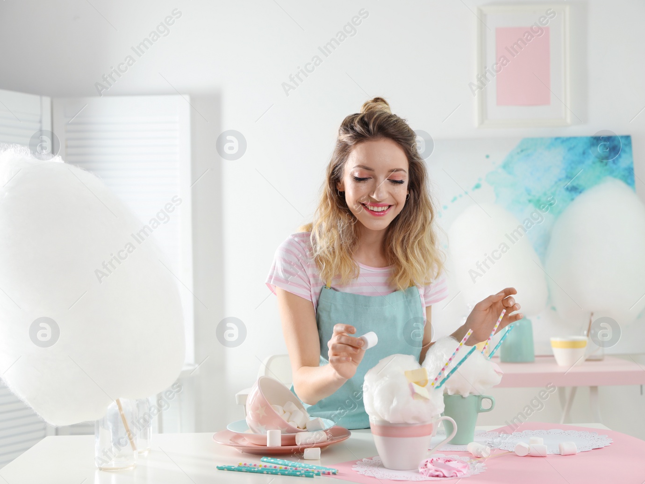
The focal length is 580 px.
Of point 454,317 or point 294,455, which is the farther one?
point 454,317

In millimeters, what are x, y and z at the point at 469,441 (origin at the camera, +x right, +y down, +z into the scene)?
(277, 378, 1104)

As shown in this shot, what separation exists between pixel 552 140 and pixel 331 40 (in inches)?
46.8

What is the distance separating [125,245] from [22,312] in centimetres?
20

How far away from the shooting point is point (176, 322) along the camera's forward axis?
3.59ft

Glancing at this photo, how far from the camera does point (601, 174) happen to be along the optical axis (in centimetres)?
278

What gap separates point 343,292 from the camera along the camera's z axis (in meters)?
1.42

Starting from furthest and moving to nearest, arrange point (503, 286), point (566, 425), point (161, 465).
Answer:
point (503, 286), point (566, 425), point (161, 465)

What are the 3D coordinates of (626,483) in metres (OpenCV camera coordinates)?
(0.47, 0.37, 0.89)

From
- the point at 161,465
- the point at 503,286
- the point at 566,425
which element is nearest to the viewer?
the point at 161,465

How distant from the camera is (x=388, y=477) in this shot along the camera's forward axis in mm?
924

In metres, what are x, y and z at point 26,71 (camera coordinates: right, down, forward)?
(-1.50, -0.86, 2.95)

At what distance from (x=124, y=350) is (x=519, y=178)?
89.5 inches

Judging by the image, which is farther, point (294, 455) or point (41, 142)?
point (41, 142)

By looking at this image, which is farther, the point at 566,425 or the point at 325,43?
the point at 325,43

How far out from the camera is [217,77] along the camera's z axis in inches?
114

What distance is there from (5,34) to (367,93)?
186 centimetres

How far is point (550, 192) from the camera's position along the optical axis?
2.80 m

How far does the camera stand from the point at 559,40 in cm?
286

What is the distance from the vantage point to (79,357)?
973 mm

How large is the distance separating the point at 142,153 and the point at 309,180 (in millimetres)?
839

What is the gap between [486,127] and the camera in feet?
9.29

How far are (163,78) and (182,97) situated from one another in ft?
0.52
